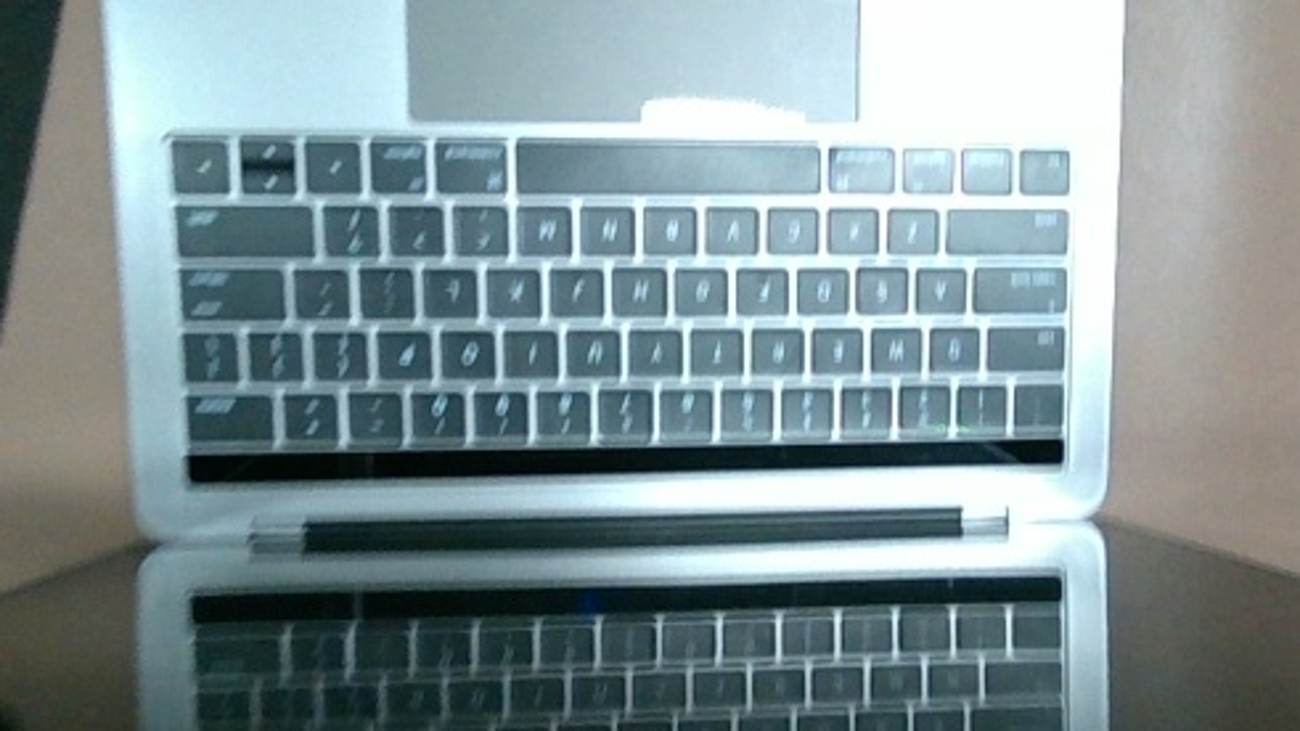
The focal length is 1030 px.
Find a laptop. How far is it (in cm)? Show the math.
Position in the image: (620, 199)
Opposite edges: (125, 303), (1110, 303)
Span in pixels = 1110 - 125 = 985 px
Actual span ≈ 30.0 cm
Depth = focal length · actual span / span in pixels = 1030 · 30.0 / 985 = 31.4 cm
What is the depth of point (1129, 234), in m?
0.33
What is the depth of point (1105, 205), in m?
0.32
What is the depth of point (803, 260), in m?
0.32
